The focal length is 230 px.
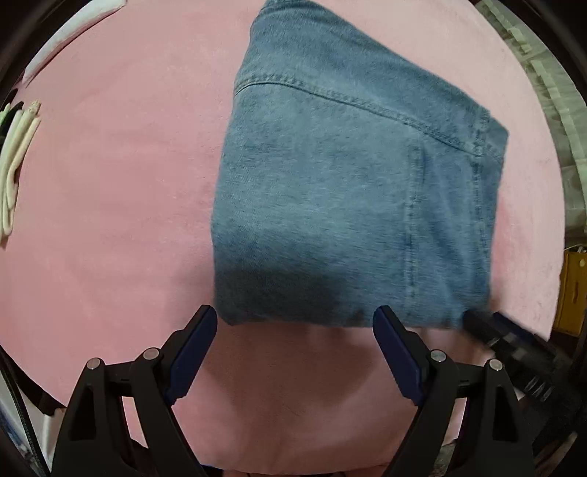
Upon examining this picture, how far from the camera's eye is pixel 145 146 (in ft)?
0.540

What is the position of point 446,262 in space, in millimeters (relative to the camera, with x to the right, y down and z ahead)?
(139, 13, 169)

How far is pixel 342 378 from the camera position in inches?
6.82

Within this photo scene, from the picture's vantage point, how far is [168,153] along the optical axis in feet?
0.544

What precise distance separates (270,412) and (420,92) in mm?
355

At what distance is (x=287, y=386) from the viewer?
171 mm

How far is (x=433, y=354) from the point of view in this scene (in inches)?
2.71

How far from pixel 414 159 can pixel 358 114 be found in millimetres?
63

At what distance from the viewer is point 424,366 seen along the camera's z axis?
0.065 m

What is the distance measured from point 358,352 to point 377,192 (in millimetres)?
134

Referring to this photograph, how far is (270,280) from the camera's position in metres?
0.135

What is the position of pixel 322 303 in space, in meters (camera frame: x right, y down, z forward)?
(0.020, 0.035, 0.142)

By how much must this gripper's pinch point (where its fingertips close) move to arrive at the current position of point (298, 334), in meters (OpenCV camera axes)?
(0.005, 0.034, 0.041)

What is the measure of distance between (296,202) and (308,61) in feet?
0.434

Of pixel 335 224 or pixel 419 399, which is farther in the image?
pixel 335 224

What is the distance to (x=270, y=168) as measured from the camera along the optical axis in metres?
0.137

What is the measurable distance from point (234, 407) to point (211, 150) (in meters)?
0.231

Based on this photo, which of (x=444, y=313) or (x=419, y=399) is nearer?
(x=419, y=399)

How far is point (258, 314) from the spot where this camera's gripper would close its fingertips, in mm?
24

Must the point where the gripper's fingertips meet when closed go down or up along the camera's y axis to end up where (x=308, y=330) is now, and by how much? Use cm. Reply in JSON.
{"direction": "down", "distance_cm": 3.1}

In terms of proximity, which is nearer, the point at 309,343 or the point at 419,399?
the point at 419,399

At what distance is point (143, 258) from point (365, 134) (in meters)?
0.217

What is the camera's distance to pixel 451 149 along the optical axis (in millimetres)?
168

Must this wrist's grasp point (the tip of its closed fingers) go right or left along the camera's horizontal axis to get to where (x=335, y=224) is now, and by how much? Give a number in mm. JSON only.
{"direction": "right", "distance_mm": 29}

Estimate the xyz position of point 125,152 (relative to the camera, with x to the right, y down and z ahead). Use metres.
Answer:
(-0.165, -0.095, 0.164)
